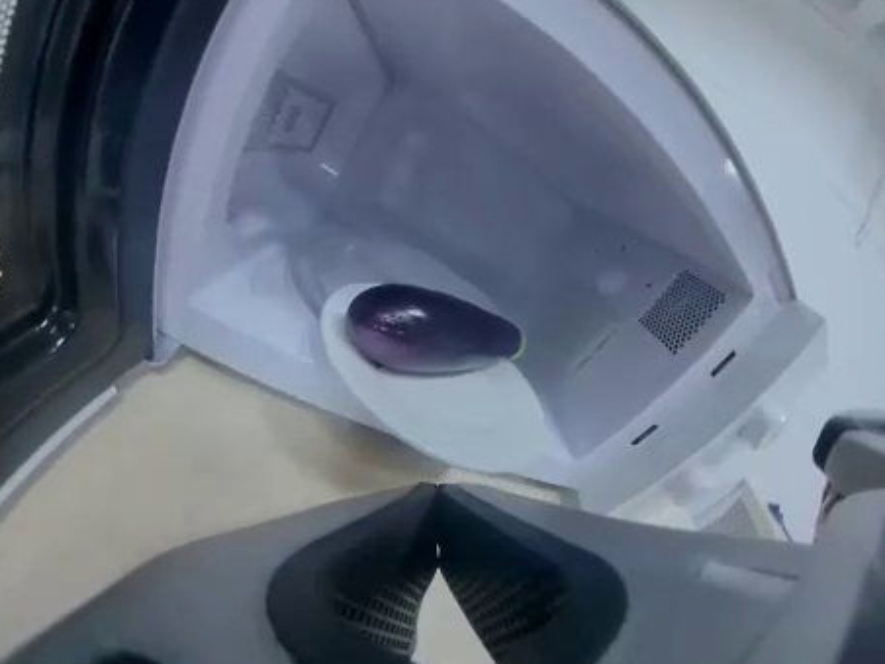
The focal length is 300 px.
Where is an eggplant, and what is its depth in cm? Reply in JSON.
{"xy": [416, 332], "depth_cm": 13.9}
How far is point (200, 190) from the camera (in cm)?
9.8
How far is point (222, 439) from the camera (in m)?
0.14
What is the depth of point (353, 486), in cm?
16.3
